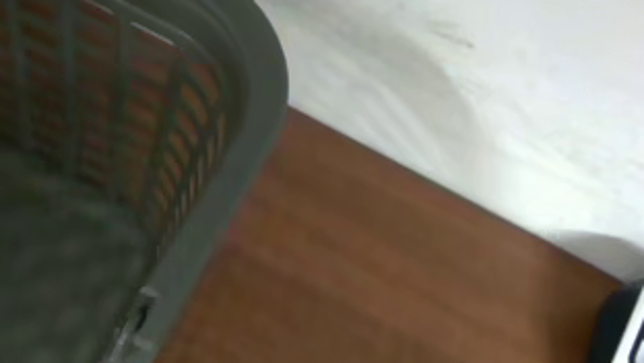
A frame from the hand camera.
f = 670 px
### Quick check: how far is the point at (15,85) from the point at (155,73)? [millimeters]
136 millimeters

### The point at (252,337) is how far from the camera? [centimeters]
54.1 centimeters

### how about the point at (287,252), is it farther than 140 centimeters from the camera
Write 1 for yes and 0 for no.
0

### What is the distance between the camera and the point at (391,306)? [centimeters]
58.6 centimeters

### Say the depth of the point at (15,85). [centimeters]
44.7 centimeters

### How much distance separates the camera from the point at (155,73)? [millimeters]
374 millimeters

